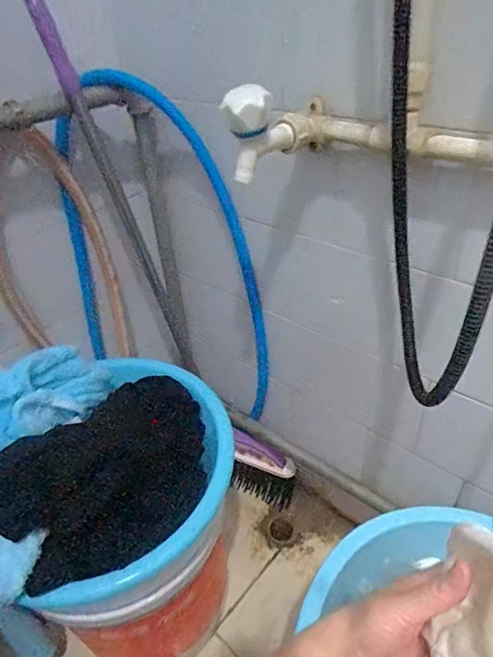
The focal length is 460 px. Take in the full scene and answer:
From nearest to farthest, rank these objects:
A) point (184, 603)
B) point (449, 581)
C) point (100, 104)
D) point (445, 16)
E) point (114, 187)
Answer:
1. point (449, 581)
2. point (445, 16)
3. point (100, 104)
4. point (114, 187)
5. point (184, 603)

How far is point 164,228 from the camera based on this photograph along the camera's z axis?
0.766 m

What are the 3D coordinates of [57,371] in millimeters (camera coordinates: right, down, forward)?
(-238, 54, 572)

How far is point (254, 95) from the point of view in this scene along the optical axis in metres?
0.402

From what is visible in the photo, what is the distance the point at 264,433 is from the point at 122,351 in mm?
309

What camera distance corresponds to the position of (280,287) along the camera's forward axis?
2.273ft

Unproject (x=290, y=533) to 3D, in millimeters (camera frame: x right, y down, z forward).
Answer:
(87, 402, 891)

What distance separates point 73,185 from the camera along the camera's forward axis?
64.6 cm

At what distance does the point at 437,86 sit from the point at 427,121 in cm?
2.7

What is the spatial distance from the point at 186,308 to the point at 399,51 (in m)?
0.589

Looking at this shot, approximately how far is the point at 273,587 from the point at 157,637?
8.69 inches

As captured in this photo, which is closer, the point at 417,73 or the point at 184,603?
the point at 417,73

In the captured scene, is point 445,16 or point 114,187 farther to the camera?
point 114,187

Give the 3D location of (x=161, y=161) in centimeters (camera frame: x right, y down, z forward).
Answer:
(-13.0, -25.8, 70.2)

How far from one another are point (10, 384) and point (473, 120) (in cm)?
53.7

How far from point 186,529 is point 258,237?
1.297ft

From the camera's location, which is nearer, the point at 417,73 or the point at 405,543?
the point at 417,73

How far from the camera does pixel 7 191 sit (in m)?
0.599

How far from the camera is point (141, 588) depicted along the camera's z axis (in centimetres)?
49.8

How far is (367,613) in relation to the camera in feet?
1.063

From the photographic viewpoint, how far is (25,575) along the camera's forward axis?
43.6 cm

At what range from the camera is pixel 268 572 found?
2.782 ft

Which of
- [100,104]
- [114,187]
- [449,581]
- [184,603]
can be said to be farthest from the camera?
[184,603]
